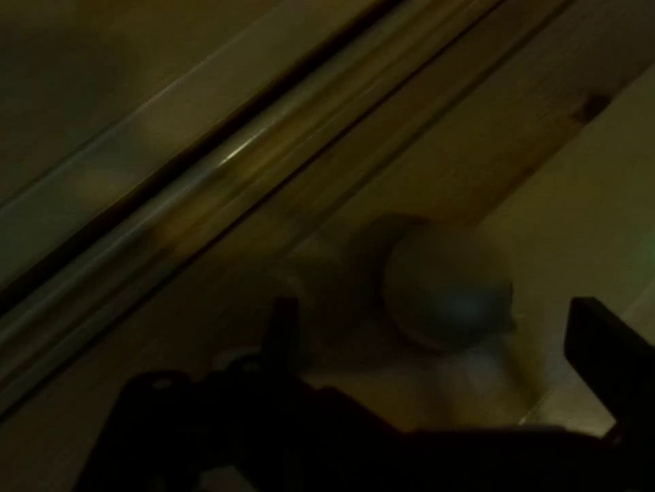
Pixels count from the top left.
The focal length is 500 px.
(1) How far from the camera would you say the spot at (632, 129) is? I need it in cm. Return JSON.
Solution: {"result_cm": 20}
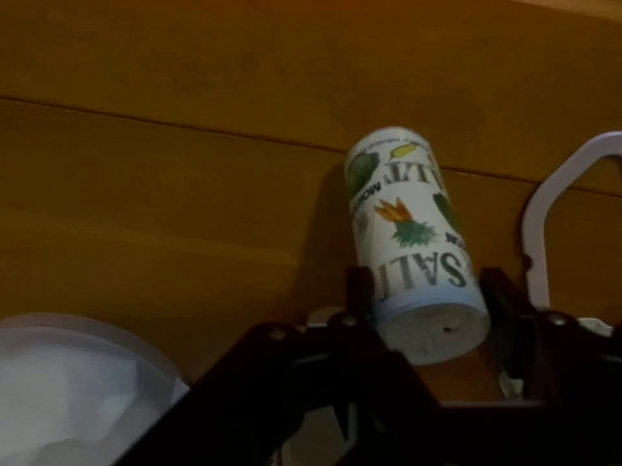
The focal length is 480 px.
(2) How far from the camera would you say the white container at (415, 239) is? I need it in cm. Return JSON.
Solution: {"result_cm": 16}
